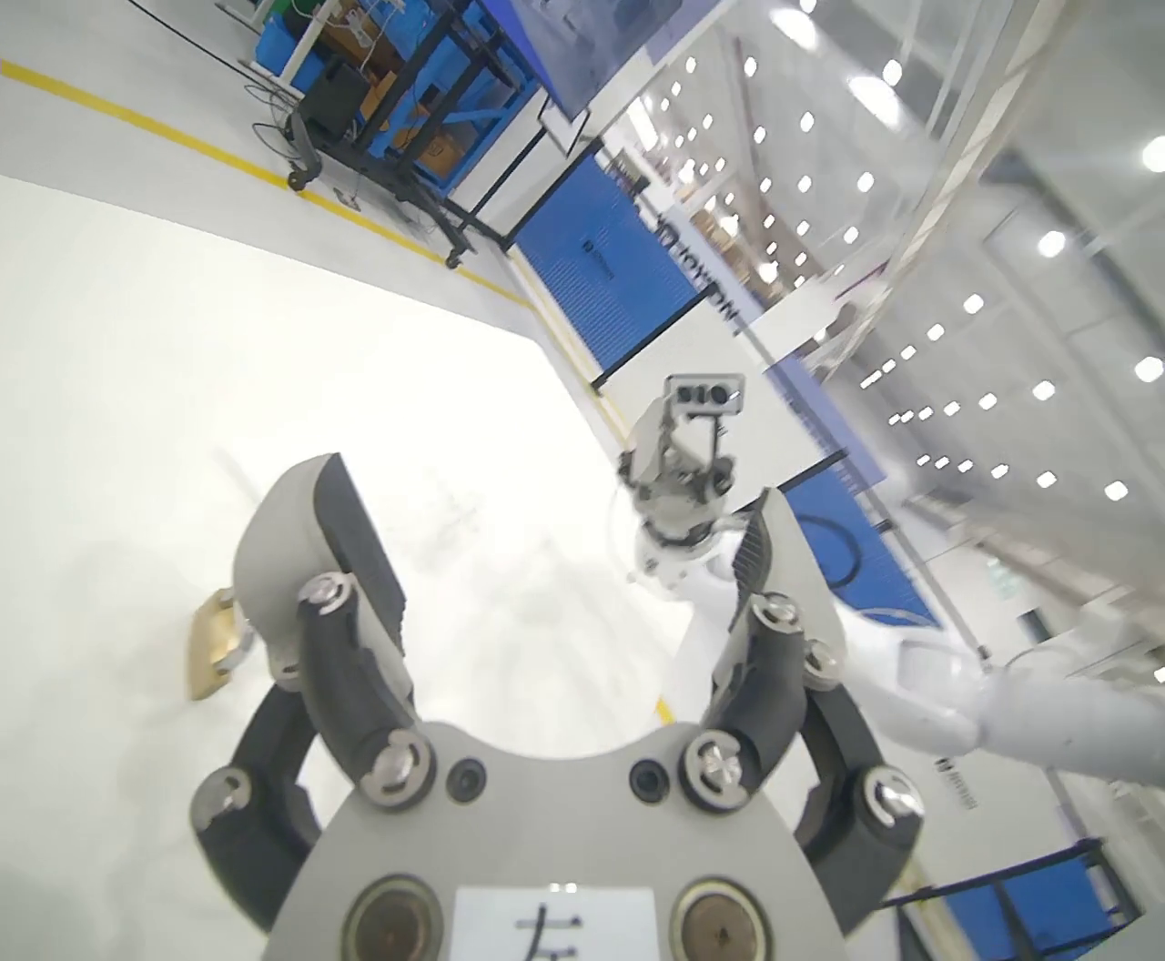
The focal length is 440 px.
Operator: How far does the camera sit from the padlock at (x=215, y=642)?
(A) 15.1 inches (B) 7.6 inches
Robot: B
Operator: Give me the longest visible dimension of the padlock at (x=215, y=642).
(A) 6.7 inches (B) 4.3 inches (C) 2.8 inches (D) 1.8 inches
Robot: D
